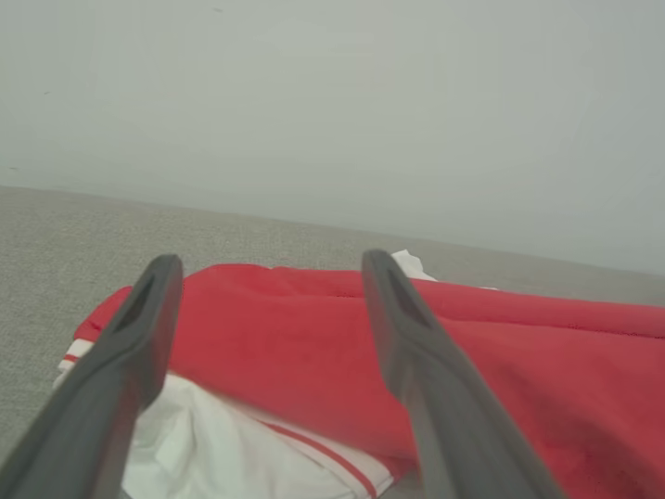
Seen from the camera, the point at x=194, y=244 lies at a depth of 36 cm.
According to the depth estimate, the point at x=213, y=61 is 51 cm from the camera.
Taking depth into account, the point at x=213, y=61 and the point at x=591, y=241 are 55 cm apart.
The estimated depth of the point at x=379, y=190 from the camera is 59 cm.
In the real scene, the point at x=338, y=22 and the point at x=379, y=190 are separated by 21 cm, point to point.
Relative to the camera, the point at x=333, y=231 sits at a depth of 43 cm.
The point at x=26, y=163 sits 57 cm from the camera.
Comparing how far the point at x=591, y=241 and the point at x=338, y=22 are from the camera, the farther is the point at x=591, y=241.
